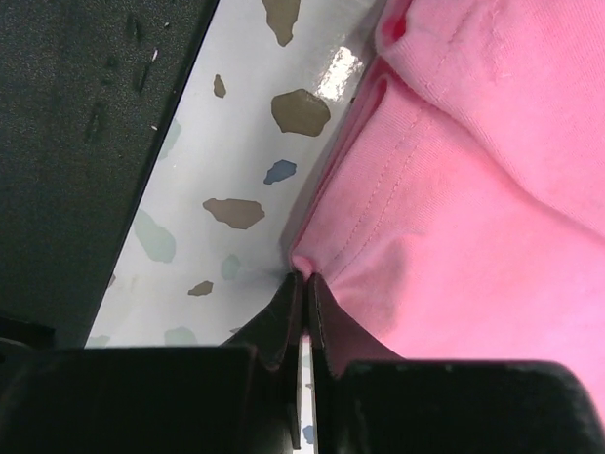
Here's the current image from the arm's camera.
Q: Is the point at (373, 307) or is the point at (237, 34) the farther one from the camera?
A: The point at (373, 307) is further.
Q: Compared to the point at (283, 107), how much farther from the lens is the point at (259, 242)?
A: About 2.1cm further away.
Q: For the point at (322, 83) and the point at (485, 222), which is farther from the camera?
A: Farther: the point at (485, 222)
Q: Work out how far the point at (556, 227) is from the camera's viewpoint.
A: Its depth is about 15.0cm.
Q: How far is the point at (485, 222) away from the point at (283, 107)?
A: 8.6cm
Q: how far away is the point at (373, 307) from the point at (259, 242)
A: Looks like 5.1cm.
